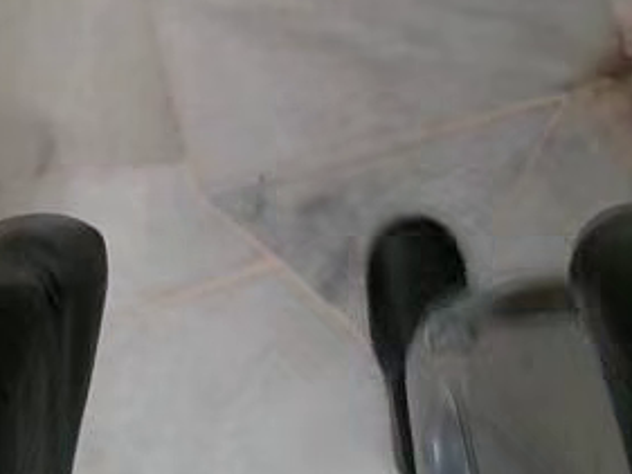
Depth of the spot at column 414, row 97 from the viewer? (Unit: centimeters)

Close to 63.0 cm.

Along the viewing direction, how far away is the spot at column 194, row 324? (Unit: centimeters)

64.2 cm or so.

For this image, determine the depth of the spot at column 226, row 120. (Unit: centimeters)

I'd say 63.2 cm.

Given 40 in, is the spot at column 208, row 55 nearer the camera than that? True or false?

true

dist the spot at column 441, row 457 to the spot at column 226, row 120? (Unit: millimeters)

roughly 346 mm

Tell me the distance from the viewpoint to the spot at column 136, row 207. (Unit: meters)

Its depth is about 0.637 m.

